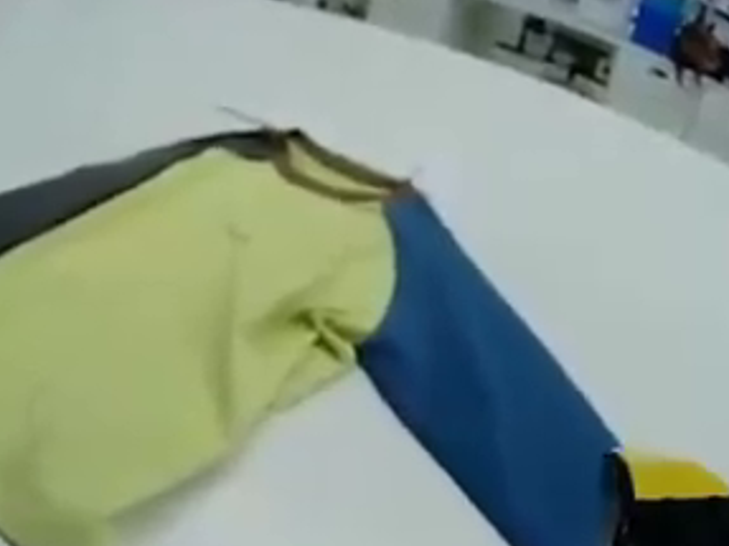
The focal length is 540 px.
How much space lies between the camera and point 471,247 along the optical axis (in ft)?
1.500

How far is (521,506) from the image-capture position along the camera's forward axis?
0.264m

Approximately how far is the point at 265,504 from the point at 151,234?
8.98 inches

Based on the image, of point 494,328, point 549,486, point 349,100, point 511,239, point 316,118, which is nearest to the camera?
point 549,486

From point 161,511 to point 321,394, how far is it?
11.5 cm

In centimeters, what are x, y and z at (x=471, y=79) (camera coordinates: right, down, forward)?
(18.9, -32.4, 86.8)

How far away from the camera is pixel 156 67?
2.223 ft

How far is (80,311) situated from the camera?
0.304 metres

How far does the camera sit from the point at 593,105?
0.911m

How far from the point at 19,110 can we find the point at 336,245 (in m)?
0.423

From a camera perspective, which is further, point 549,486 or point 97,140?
point 97,140

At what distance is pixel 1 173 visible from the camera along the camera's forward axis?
1.341 feet

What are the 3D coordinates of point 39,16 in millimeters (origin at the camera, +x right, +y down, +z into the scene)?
(-639, -511, 843)

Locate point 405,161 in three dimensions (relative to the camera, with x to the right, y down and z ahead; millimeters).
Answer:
(44, -117, 562)

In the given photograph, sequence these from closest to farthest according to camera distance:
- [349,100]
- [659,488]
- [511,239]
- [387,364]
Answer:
1. [659,488]
2. [387,364]
3. [511,239]
4. [349,100]

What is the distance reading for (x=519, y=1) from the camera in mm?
2058

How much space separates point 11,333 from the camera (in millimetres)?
275

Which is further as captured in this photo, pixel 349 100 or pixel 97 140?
pixel 349 100

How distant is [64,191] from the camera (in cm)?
40.6

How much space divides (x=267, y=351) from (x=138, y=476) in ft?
0.353

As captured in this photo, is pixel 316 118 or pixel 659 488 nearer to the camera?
pixel 659 488

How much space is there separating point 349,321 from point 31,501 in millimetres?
213

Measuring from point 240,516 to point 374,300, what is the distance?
175 millimetres
